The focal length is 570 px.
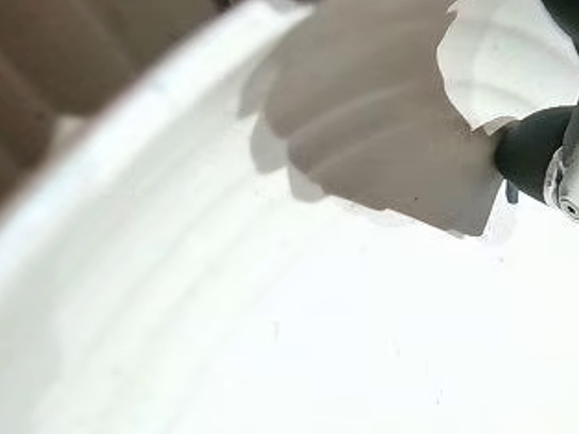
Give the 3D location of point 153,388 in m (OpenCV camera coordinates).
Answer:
(-0.019, 0.024, 0.087)

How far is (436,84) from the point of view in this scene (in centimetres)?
10.3

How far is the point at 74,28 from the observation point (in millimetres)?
75

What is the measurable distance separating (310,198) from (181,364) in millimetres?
33

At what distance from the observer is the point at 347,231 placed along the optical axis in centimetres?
10.6

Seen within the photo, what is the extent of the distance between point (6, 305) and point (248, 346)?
4.3 centimetres

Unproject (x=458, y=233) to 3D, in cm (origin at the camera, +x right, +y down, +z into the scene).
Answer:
(3.7, 0.4, 12.2)

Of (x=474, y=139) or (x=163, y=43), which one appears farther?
(x=474, y=139)

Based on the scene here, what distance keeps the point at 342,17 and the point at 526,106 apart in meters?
0.060

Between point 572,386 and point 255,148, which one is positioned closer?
point 255,148

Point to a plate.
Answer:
[334,427]

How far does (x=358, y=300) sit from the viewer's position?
110mm

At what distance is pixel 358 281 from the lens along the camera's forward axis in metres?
0.109

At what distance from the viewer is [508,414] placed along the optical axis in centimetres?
13.4

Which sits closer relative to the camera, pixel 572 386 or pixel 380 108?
pixel 380 108

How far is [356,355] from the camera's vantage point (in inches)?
4.35

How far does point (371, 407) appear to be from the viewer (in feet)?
0.369
